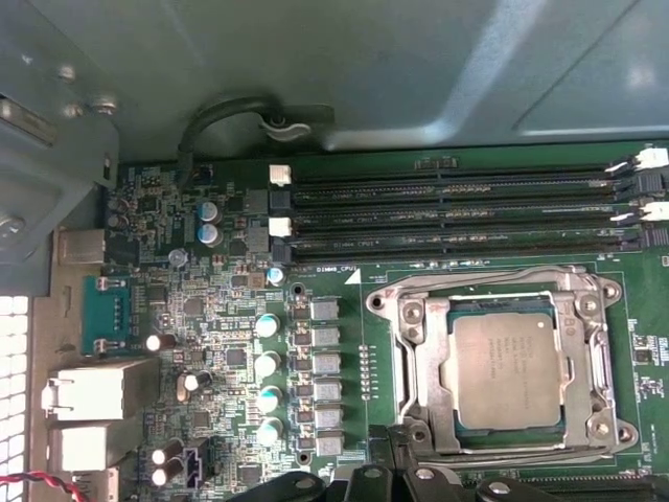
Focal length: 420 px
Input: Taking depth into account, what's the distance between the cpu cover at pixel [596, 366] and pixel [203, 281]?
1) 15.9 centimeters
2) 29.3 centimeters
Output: 1
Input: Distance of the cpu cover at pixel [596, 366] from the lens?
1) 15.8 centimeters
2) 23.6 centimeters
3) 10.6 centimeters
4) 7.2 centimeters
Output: 1
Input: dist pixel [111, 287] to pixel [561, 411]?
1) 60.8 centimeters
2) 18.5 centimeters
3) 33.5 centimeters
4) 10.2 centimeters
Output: 2
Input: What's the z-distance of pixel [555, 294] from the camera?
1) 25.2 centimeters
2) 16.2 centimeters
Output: 2
